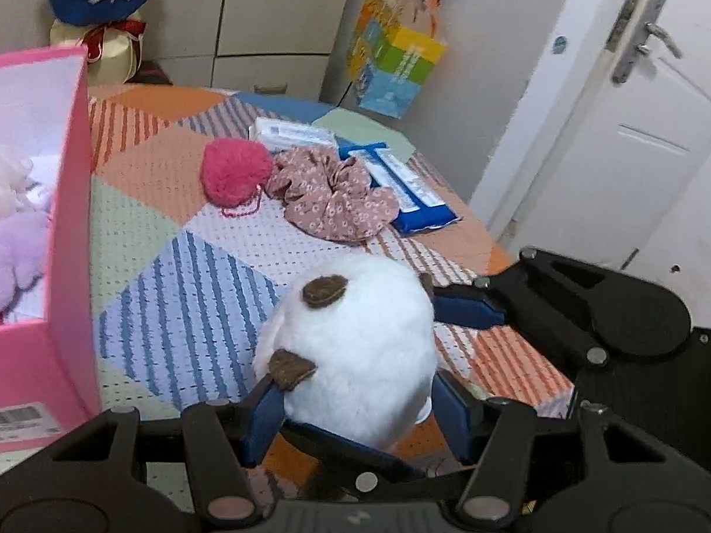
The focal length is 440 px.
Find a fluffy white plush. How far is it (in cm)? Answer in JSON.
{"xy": [368, 345], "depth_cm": 15.0}
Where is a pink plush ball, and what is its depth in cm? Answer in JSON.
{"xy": [235, 166], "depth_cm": 32.9}
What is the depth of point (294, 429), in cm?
14.3
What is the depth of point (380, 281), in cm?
16.2
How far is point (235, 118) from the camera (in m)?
0.471
